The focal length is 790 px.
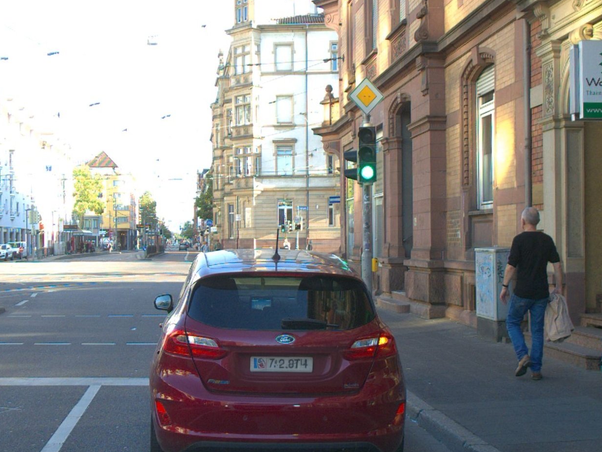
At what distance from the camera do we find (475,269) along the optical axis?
42.6 feet

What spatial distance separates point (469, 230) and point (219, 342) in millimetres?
9687

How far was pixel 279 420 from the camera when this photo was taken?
451cm

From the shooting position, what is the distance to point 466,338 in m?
12.0

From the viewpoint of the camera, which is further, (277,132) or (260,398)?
(277,132)

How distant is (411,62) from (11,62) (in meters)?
9.52

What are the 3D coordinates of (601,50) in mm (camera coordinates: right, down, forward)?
(2832, -1578, 7697)

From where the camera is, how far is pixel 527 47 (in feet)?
36.8

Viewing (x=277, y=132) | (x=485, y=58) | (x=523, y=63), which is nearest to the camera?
(x=523, y=63)

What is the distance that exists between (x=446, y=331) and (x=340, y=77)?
1296 cm

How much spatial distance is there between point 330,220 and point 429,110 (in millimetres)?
53605

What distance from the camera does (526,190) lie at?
1137cm

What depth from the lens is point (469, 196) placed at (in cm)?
1373

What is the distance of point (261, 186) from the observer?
62.6 m

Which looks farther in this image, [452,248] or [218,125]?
[218,125]

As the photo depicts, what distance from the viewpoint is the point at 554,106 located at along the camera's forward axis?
34.2 ft

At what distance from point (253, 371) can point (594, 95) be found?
4.76 meters

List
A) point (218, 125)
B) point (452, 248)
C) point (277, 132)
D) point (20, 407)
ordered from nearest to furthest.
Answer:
point (20, 407), point (452, 248), point (277, 132), point (218, 125)

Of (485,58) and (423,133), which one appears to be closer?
(485,58)

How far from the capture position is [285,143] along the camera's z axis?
206 ft

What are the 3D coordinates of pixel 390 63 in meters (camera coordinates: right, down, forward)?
(1.95, -3.38, 17.46)

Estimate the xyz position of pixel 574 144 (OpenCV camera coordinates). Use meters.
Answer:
(3.45, -0.98, 10.22)

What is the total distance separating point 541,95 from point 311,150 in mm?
52038
